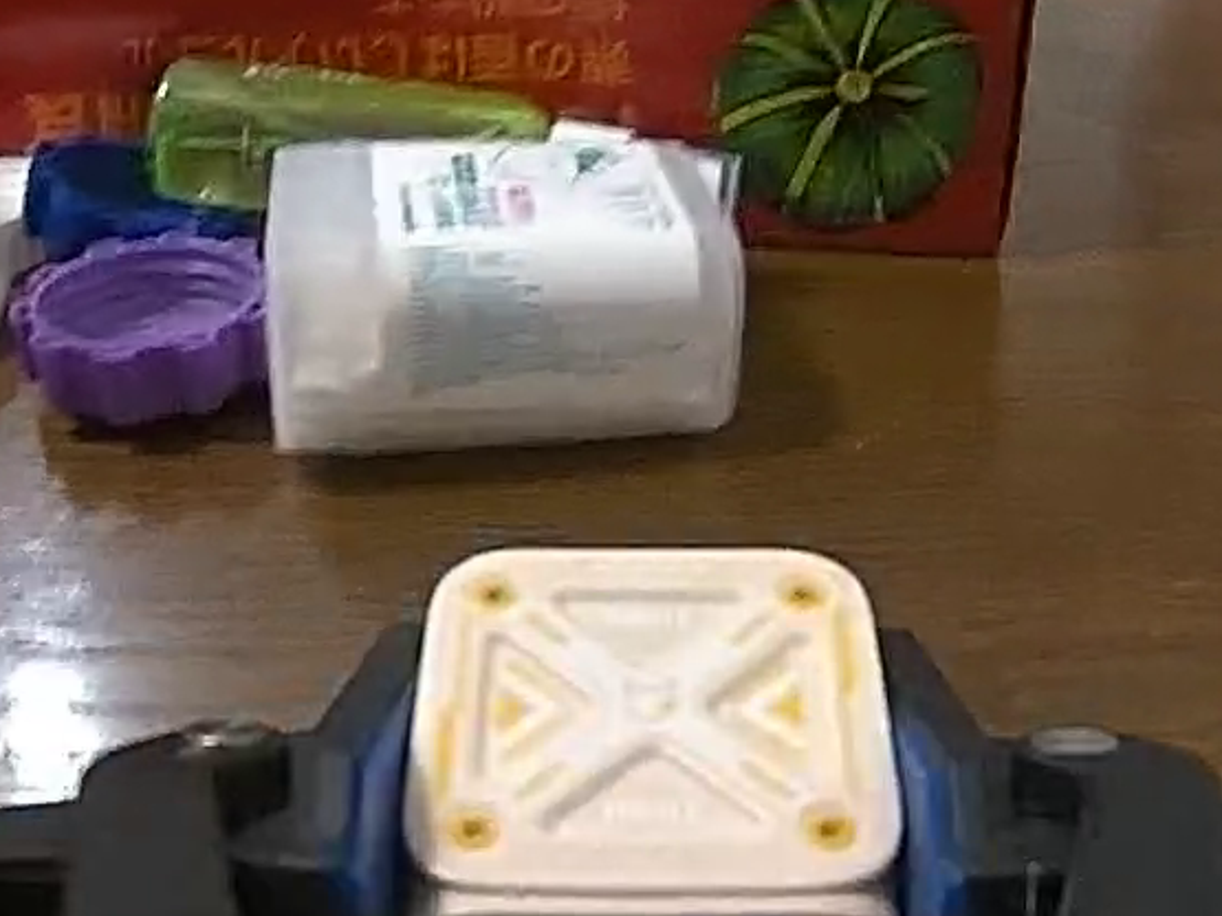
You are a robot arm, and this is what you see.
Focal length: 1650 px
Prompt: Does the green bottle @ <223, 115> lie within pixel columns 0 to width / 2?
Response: Yes.

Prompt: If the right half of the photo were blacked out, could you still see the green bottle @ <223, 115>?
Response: Yes.

